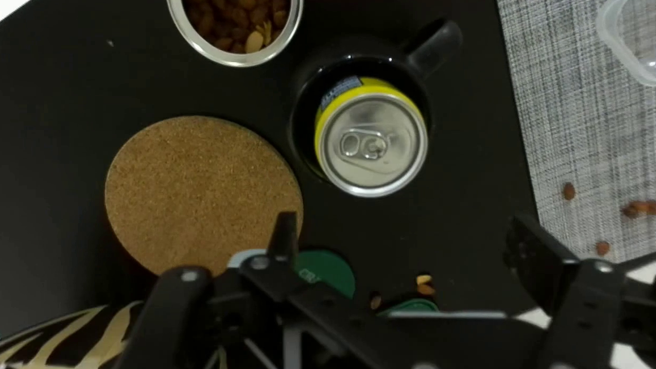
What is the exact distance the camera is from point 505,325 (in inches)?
3.67

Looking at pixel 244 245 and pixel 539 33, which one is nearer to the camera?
pixel 539 33

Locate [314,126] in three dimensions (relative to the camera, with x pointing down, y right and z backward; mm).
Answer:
(-35, -8, -235)

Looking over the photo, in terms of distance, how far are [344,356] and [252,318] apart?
0.152 feet

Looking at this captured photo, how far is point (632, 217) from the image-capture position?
397 mm

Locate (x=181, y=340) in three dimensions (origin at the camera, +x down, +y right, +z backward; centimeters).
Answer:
(3.4, -3.2, -8.3)

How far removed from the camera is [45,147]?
1.135 feet

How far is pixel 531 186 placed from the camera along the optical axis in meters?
0.378

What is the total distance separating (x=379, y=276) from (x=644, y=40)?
1.033 feet

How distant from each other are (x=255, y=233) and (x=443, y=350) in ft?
1.029

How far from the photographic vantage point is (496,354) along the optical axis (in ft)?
0.275

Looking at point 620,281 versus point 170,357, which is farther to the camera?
point 620,281

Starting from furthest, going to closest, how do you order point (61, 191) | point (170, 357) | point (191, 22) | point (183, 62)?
point (61, 191) → point (183, 62) → point (191, 22) → point (170, 357)

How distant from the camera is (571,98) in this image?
34.4 cm

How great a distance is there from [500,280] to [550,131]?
16.9cm

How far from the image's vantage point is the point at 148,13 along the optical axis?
30.5cm

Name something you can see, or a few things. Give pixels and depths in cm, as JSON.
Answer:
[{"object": "yellow can", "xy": [370, 146], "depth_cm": 21.0}, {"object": "dark mug", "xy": [435, 50], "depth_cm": 23.9}]

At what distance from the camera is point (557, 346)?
75 mm
